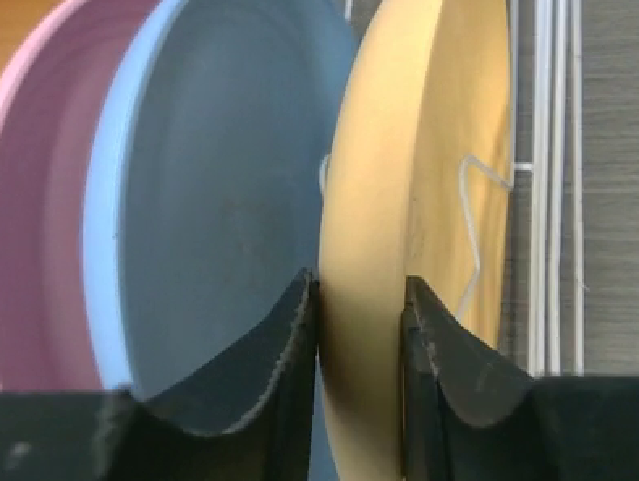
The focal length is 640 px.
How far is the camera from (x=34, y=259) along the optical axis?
17.7cm

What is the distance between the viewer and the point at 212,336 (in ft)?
0.66

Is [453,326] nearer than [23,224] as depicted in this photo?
Yes

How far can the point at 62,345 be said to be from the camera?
0.603 ft

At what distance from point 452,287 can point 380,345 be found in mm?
107

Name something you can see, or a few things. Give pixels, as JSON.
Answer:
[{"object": "yellow plate", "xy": [426, 143]}, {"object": "rack", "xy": [552, 62]}]

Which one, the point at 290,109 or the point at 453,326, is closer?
the point at 453,326

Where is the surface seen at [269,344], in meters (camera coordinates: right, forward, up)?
(-0.008, 0.101, -0.016)

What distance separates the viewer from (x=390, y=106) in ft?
0.42

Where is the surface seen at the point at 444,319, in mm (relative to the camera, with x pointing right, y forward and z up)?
(22, 111, -14)

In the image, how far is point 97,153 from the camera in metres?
0.15

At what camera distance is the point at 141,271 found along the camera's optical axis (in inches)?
6.36

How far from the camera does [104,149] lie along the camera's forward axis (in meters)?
0.15

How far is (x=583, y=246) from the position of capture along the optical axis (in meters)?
0.30

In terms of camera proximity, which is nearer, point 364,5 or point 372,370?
point 372,370

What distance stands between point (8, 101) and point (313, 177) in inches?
4.78

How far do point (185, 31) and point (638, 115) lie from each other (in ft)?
0.76

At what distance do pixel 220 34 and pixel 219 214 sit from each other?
55 mm
